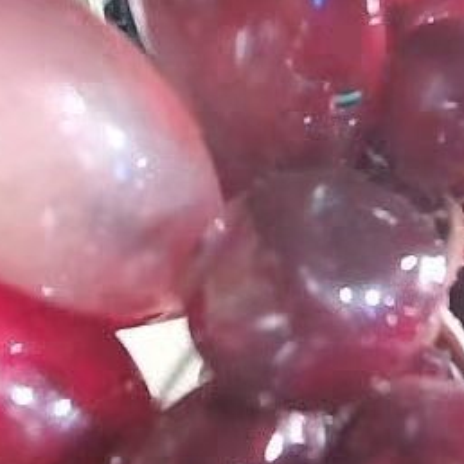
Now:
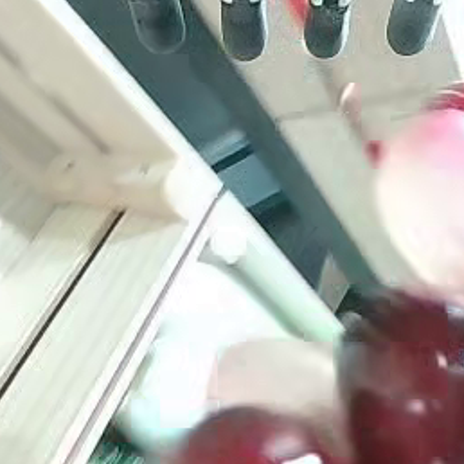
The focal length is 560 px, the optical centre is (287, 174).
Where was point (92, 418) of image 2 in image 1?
hidden
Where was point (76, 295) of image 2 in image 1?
hidden
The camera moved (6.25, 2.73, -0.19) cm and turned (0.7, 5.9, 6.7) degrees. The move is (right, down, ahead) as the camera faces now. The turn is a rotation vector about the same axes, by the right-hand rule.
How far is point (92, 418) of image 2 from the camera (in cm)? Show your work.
Same point in image 1: hidden, so can't triangulate
Estimated depth ≈ 29.3 cm
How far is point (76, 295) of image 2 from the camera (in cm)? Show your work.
Same point in image 1: hidden, so can't triangulate
Estimated depth ≈ 35.1 cm
